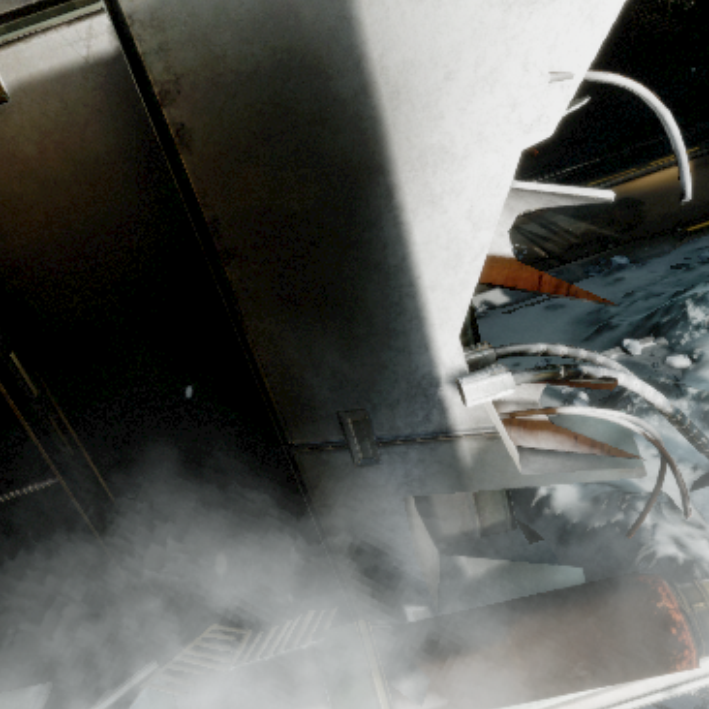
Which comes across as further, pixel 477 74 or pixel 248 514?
pixel 248 514

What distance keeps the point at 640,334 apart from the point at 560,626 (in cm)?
241

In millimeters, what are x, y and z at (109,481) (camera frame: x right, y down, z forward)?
(-1118, 567, 2760)

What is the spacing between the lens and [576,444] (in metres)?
2.28

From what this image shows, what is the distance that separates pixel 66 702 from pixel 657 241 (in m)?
5.84

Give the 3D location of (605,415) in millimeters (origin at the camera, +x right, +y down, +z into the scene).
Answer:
(864, 203, 2271)

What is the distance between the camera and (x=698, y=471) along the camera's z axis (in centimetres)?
322

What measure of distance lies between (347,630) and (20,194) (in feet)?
6.87

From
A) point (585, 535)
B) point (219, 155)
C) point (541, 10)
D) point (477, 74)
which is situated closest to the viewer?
point (541, 10)

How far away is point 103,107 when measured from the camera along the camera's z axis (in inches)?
76.8

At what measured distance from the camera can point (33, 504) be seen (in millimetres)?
2436

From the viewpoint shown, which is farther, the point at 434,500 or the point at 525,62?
the point at 434,500

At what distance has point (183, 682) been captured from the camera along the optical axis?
103 inches

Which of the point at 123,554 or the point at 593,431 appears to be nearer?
the point at 593,431

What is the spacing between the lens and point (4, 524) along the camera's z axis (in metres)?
2.45

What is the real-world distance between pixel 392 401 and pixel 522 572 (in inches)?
48.6

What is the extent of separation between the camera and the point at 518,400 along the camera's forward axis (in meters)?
2.39

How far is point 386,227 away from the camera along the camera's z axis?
181 centimetres

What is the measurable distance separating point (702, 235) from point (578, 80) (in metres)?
5.15

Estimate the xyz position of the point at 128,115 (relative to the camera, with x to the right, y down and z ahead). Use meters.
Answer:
(-0.76, -0.81, 1.97)

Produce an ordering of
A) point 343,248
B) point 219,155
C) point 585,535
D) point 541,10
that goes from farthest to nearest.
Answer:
point 585,535
point 343,248
point 219,155
point 541,10

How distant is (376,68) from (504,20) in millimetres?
321

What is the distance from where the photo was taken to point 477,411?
2154 millimetres
